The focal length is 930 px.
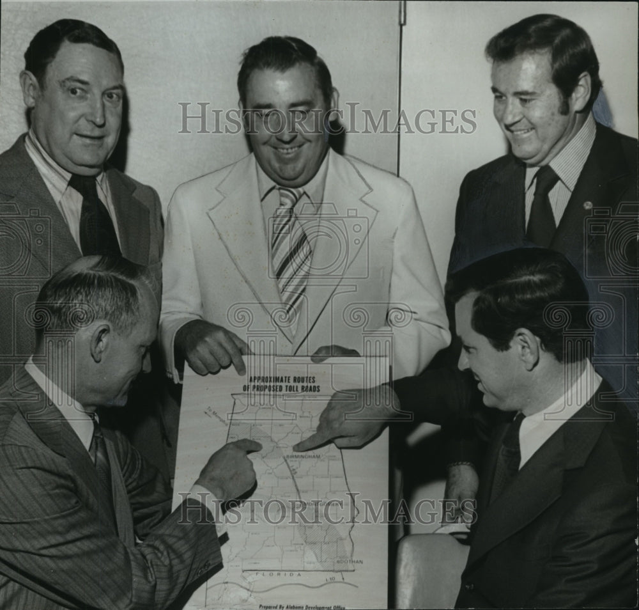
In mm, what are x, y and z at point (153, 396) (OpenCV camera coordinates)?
(-588, 323, 3291)

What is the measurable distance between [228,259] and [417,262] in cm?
67

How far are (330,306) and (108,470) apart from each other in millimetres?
932

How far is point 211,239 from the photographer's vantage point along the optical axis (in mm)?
3281

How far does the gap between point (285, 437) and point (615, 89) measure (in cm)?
171

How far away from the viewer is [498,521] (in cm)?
305

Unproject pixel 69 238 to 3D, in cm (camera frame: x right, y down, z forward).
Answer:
(-87, -23, 323)

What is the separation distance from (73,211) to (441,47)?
1.44 metres

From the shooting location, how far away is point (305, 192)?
130 inches

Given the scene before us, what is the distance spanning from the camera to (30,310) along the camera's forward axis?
3170 millimetres

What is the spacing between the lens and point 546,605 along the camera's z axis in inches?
117

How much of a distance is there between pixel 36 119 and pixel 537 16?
5.94 feet

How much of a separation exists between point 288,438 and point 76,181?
3.86 ft

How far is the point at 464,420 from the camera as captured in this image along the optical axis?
3.25 meters

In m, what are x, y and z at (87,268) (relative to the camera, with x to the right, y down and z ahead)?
(-0.79, -0.12, 3.15)

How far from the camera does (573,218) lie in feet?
10.7

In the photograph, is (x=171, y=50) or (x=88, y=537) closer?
(x=88, y=537)

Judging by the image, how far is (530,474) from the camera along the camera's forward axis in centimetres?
304

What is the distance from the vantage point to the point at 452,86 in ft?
10.9
